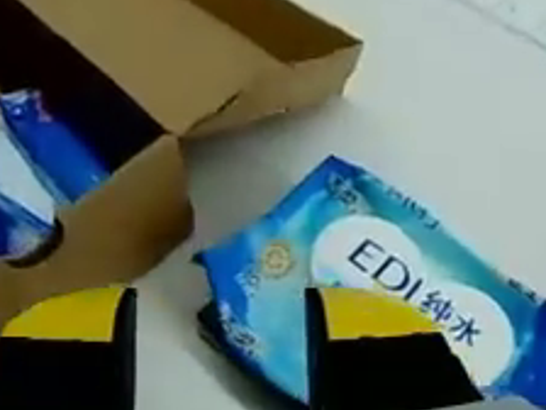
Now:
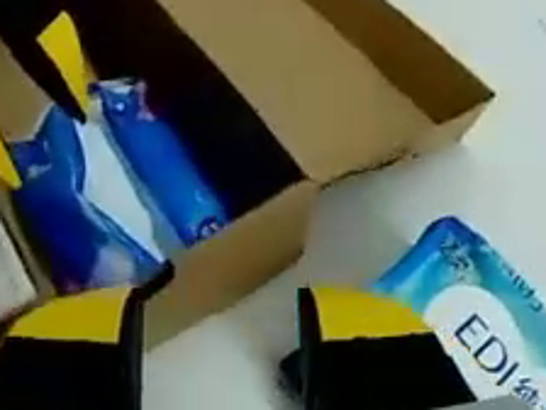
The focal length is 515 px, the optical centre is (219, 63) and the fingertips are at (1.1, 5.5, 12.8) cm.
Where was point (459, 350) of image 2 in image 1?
[355, 272]
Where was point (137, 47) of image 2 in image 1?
[31, 63]
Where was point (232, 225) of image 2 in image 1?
[107, 182]
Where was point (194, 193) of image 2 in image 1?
[90, 173]
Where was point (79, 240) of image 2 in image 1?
out of view
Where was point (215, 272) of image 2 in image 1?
[107, 229]
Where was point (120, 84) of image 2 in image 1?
[18, 95]
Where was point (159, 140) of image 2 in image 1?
[57, 136]
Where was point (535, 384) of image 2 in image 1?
[446, 296]
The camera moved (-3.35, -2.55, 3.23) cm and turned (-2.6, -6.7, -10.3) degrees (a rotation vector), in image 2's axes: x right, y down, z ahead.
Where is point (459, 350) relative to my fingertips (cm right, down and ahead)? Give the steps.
Same point in image 1: (355, 272)
Lens distortion: too large to triangulate
Depth by eye ≈ 17.8 cm
Right of the camera ≈ 10.3 cm
Down from the camera ≈ 12.3 cm
Offset = (right, down, depth) − fingertips = (10.3, 12.3, 17.8) − (1.1, 5.5, 12.8) = (9.2, 6.8, 5.0) cm
If I closed now, would that point be between the fingertips? no
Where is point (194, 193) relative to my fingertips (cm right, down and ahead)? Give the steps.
Same point in image 1: (90, 173)
Lens distortion: small
With the camera's turn undone = (90, 173) rotated by (2.6, 6.7, 10.3) degrees = (138, 128)
Disparity in y = 128 − 193 = -65 px
Pixels from centre = 128 − 63 = 65 px
Depth = (focal length × move down − pixels from centre × move ahead) / disparity = (515 × (-2.55) − 65 × 3.23) / (-65) = (-1313.25 − 209.95) / (-65) = -1523.2 / (-65) = 23.4 cm
Right of the camera ≈ -1.1 cm
Down from the camera ≈ 6.1 cm
Offset = (right, down, depth) − fingertips = (-1.1, 6.1, 23.4) − (1.1, 5.5, 12.8) = (-2.2, 0.6, 10.6) cm
If I closed now, would that point be between the fingertips? no
